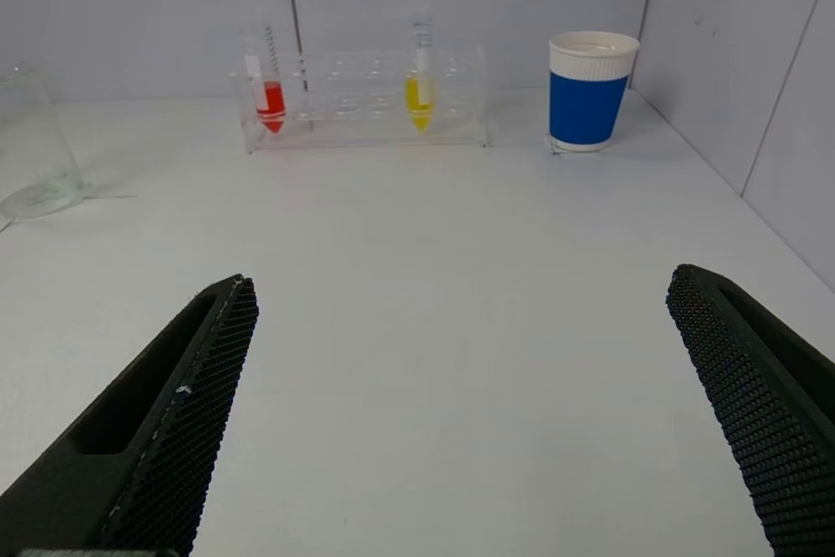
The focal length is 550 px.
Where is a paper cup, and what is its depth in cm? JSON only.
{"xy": [594, 55], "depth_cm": 45.3}
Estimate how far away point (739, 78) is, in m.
0.439
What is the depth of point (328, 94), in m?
0.583
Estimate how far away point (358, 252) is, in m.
0.389
